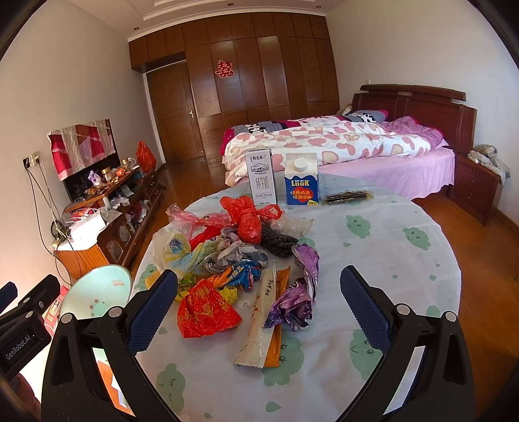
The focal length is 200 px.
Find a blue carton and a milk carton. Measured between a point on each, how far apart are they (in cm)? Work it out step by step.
Blue carton: at (302, 182), depth ≈ 42.4 cm
Milk carton: at (262, 177), depth ≈ 43.9 cm
Difference across the image ≈ 8.7 cm
Depth difference = 43.9 − 42.4 = 1.5 cm
Distance = √(difference across the image² + depth difference²) = √(8.7² + 1.5²) = 8.8 cm
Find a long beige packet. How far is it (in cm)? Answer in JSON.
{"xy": [259, 328], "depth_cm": 18.9}
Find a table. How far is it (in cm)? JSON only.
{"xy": [389, 253], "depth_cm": 26.4}
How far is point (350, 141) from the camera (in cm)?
110.4
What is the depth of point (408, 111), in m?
1.632
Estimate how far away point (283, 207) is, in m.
0.442
